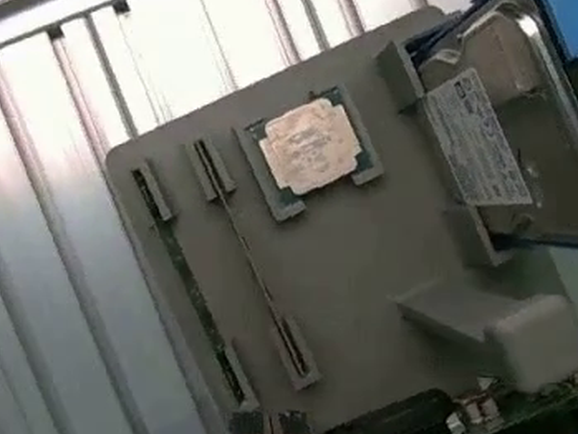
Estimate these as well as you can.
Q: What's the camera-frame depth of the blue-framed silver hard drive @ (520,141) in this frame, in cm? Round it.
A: 27 cm
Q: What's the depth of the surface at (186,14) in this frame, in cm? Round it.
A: 37 cm
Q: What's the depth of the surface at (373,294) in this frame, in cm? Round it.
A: 37 cm
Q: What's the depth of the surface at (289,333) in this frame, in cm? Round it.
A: 35 cm
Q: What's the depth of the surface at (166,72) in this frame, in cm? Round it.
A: 36 cm
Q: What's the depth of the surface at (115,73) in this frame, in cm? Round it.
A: 36 cm
